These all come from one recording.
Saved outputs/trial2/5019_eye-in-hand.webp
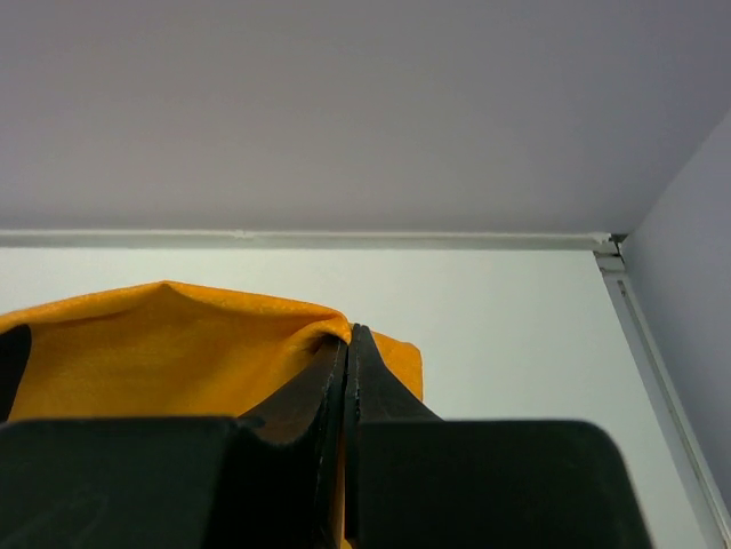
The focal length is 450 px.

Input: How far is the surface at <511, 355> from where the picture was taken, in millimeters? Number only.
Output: 527
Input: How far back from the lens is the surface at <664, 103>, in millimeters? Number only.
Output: 474
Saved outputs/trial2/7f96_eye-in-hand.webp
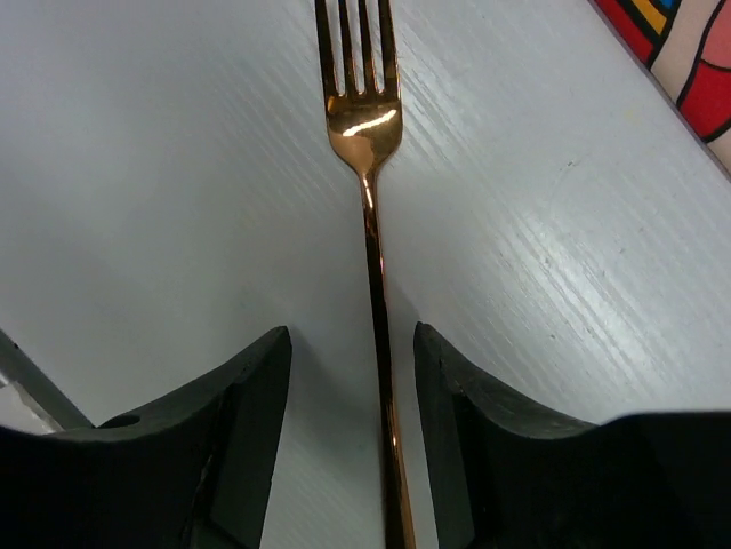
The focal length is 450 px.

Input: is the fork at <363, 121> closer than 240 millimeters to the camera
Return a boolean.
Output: True
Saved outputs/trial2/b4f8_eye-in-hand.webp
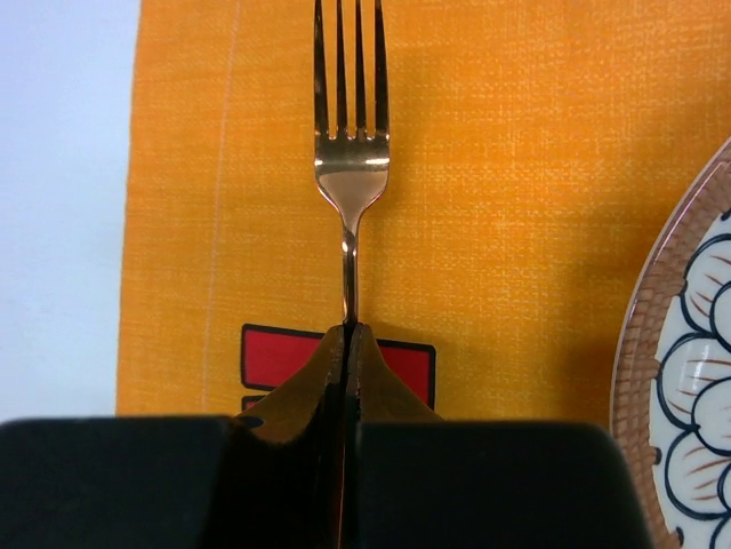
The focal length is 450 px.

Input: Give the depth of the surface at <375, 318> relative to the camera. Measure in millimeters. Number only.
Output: 159
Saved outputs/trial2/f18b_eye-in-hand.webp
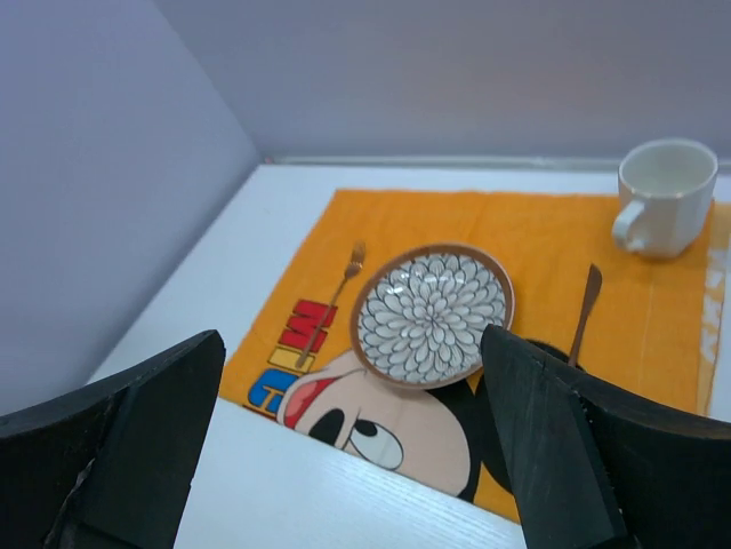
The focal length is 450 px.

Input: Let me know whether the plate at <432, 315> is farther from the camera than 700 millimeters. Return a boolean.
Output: False
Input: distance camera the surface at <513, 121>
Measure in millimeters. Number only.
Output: 662
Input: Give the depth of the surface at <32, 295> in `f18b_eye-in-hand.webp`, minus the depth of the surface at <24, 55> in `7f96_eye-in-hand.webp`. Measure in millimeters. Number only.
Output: 571
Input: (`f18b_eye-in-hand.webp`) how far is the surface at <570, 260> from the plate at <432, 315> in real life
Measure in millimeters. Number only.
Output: 181
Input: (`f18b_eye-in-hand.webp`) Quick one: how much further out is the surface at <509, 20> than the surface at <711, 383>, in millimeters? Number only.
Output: 139
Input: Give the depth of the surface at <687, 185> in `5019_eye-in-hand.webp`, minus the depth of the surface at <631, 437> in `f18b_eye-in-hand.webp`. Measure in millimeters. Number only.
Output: 468
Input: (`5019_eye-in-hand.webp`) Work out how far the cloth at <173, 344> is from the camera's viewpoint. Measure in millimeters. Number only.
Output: 164
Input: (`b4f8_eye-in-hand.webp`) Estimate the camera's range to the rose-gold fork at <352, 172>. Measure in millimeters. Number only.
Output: 141
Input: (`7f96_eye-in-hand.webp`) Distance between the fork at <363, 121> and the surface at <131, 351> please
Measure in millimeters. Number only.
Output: 112
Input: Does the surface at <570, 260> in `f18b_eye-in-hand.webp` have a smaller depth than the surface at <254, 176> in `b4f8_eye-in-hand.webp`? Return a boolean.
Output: False
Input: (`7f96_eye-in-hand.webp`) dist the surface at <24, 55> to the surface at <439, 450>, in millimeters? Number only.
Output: 170
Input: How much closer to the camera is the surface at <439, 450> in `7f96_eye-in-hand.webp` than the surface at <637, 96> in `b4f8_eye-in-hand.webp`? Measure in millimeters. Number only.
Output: 31
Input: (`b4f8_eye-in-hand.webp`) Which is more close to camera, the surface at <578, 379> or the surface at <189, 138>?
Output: surface at <578, 379>
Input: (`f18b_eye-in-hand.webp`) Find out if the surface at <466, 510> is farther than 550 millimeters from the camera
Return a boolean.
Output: False
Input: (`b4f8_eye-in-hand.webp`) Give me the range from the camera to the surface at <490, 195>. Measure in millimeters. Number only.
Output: 148
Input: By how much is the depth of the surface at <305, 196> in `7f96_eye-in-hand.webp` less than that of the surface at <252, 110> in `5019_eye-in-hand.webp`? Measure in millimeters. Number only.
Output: 330
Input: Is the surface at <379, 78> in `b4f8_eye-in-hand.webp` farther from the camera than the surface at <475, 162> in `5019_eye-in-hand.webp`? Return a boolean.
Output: False
